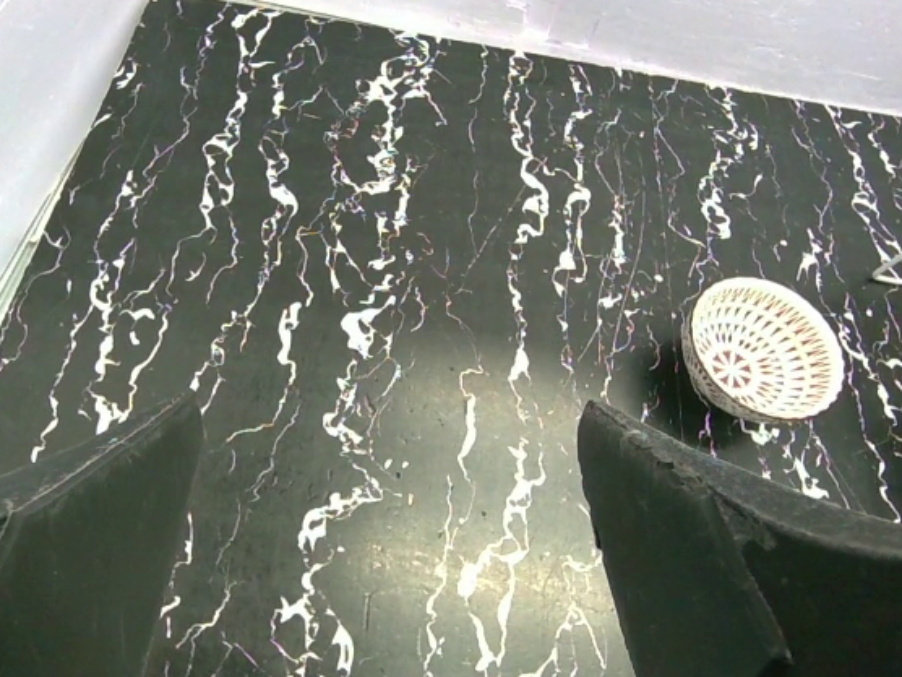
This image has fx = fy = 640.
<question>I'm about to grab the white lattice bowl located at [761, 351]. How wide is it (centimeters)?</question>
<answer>~11.6 cm</answer>
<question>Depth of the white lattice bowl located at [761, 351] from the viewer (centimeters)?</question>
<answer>~48.8 cm</answer>
